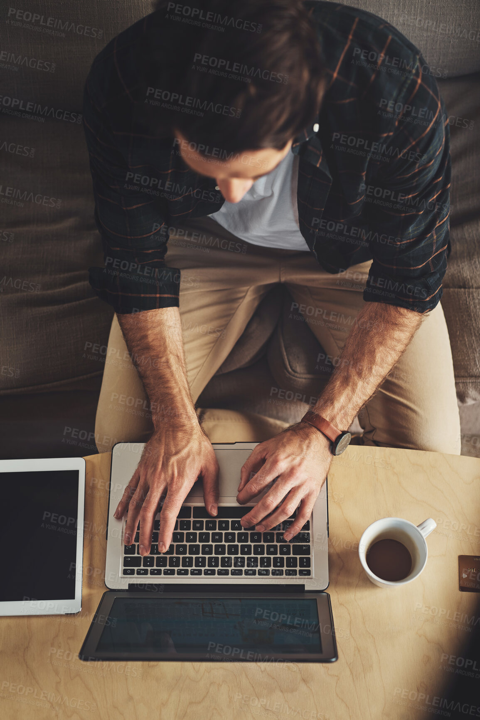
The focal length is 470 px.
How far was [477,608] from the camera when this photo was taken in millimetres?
762

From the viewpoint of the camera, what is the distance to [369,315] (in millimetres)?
1003

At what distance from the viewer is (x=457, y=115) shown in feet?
4.25

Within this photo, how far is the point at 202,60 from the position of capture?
60 centimetres

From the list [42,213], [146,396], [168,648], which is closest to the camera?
[168,648]

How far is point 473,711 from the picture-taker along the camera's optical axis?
0.78 metres

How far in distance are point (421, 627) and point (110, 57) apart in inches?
41.0

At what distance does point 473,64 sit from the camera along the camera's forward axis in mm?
1256

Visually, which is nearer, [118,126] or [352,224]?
[118,126]

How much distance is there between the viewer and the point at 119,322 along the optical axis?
1056mm

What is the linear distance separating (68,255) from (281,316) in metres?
0.62

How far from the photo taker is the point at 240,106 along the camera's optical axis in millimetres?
598

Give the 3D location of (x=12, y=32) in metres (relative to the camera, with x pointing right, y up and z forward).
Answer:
(-0.58, 0.83, 1.21)

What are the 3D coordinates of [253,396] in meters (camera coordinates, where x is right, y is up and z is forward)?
(0.04, -0.10, 1.30)

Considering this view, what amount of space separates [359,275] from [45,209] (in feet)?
2.93

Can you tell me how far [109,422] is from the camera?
3.75ft

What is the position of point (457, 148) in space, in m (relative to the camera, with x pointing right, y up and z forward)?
(0.59, 0.58, 1.29)

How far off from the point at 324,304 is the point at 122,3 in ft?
2.95

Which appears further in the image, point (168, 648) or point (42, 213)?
point (42, 213)

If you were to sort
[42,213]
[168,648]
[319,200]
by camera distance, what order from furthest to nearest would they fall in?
[42,213] → [319,200] → [168,648]

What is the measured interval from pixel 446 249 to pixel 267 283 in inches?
17.6

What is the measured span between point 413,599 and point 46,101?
4.85ft
